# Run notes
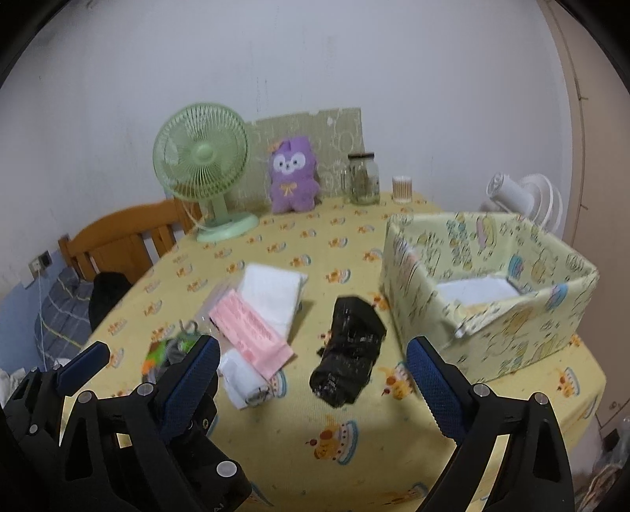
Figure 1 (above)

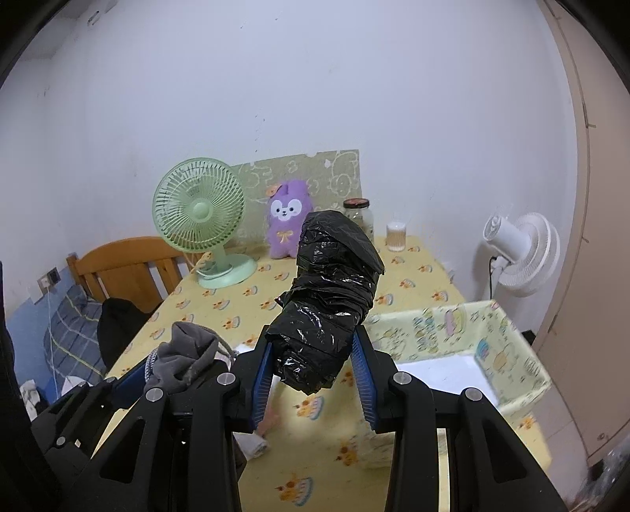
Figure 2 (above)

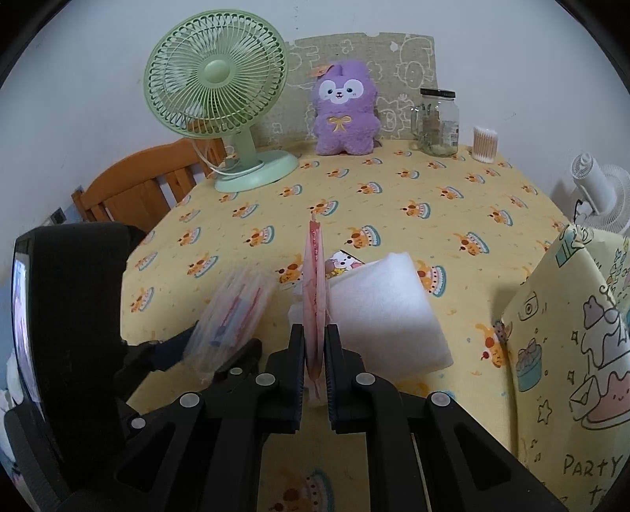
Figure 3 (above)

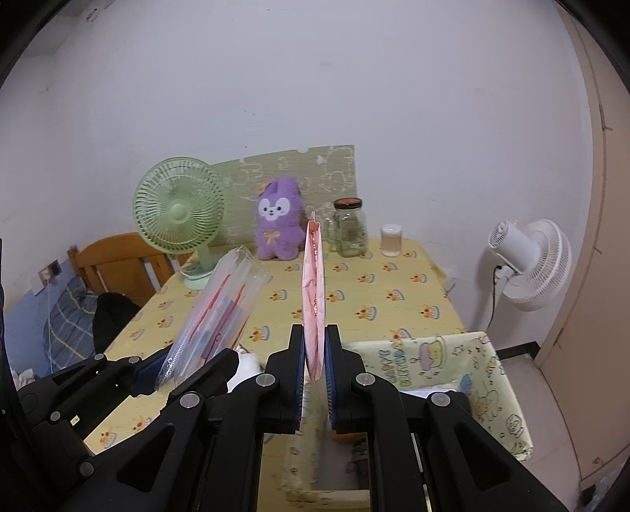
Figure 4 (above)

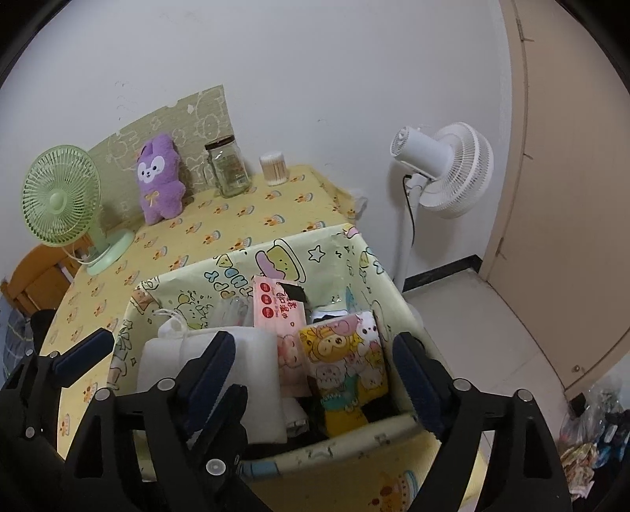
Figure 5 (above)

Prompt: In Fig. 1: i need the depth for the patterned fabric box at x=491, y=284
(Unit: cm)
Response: 25.2

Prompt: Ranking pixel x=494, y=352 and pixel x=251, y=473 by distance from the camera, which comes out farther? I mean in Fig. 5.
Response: pixel x=494, y=352

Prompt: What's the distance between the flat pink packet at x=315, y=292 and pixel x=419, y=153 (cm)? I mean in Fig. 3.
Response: 45.4

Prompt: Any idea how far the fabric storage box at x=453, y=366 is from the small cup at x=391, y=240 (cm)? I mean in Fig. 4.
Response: 39.9

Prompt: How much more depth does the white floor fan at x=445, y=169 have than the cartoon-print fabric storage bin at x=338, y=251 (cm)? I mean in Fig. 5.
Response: 32.2

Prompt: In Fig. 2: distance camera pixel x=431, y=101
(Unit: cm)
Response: 54.1

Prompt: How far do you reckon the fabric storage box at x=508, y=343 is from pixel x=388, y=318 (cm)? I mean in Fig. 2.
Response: 15.9

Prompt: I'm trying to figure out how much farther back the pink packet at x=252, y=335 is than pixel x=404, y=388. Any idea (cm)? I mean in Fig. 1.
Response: 4.0

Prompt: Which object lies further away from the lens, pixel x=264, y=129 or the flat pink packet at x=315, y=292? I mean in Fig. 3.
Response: pixel x=264, y=129

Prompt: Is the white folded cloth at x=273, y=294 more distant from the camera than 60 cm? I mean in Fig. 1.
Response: No

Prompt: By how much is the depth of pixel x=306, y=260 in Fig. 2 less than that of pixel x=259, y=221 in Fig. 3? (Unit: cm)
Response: 17.3

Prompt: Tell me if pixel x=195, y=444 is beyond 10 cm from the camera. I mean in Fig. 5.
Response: No

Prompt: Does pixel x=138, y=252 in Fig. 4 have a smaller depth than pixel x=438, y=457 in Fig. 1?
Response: No

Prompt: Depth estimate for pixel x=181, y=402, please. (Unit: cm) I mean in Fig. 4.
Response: 6.2

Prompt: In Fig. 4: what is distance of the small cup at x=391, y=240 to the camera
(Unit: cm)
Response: 58.1

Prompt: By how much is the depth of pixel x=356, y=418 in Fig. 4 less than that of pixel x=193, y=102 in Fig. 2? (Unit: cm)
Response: 50.1

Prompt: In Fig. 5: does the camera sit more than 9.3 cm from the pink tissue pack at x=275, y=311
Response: Yes

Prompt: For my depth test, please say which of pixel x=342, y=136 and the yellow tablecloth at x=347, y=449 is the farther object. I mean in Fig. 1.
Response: pixel x=342, y=136

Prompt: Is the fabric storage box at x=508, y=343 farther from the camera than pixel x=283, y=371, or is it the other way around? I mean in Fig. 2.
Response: fabric storage box at x=508, y=343

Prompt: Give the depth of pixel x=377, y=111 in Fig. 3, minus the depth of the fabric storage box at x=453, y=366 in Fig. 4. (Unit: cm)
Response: 23.1

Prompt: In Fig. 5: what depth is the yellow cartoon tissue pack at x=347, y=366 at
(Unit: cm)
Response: 13.1

